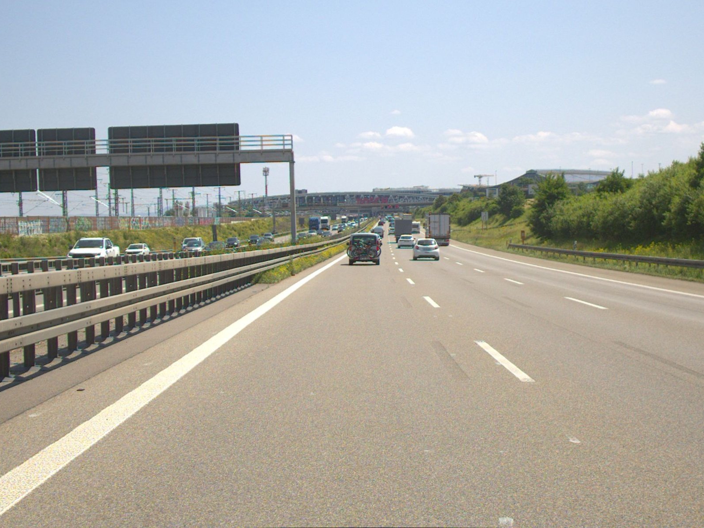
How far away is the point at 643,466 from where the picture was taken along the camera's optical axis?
10.3 meters

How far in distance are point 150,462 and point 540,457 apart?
2.75 meters

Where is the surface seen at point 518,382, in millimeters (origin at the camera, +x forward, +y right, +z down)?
(16366, 1805, 1275)

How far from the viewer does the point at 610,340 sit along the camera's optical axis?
76.3 ft

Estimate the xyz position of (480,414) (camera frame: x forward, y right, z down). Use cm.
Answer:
(1335, 114, 133)

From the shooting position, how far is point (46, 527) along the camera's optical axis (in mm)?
8017

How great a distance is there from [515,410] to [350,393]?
2.03 meters

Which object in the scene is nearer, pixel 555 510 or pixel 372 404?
pixel 555 510

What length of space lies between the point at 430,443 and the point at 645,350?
33.2ft

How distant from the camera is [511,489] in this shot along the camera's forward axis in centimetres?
929

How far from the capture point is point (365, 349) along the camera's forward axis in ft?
68.7

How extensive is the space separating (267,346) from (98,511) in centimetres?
1309

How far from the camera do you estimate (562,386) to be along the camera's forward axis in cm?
1573

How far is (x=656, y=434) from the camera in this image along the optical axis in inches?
471

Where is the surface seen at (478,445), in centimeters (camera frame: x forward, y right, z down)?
(1124, 95, 135)

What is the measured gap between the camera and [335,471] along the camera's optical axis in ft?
32.9

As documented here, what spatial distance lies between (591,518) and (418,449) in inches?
115

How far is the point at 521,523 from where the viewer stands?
8176 millimetres

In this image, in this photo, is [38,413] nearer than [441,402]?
Yes

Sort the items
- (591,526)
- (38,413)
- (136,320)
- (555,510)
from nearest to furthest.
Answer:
1. (591,526)
2. (555,510)
3. (38,413)
4. (136,320)

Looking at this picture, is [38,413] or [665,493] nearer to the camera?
[665,493]

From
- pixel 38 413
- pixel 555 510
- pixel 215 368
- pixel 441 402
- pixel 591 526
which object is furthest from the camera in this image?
pixel 215 368

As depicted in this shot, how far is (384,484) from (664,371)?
880cm
